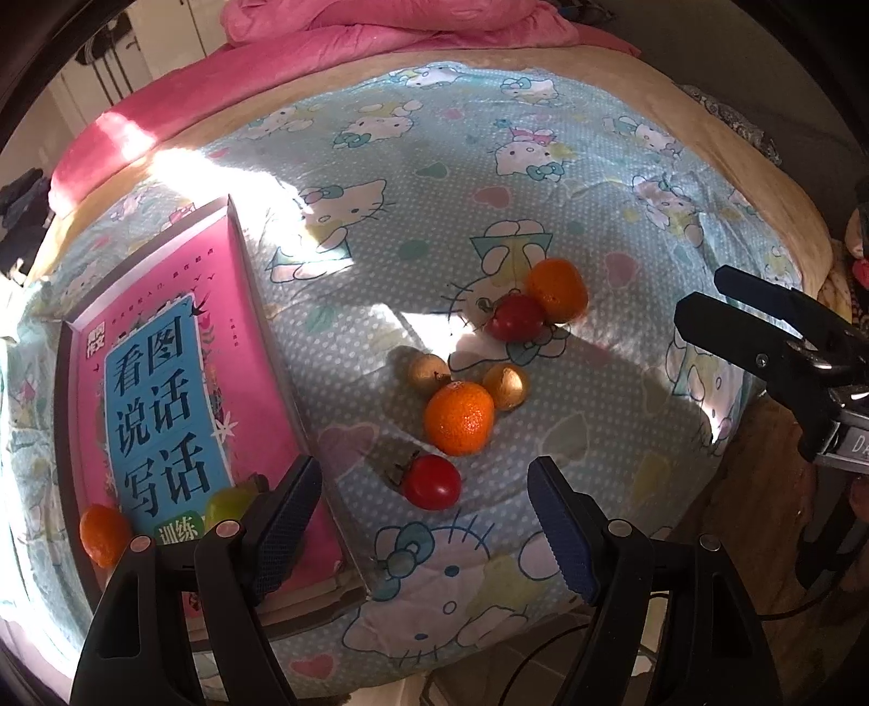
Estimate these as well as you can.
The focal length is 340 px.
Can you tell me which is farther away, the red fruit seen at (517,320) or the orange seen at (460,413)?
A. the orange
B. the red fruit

B. the red fruit

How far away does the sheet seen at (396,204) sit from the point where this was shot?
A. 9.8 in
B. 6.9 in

A. 9.8 in

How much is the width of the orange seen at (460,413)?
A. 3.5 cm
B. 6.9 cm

A. 3.5 cm

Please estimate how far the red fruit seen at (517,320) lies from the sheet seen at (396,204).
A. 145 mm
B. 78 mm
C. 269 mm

A. 145 mm

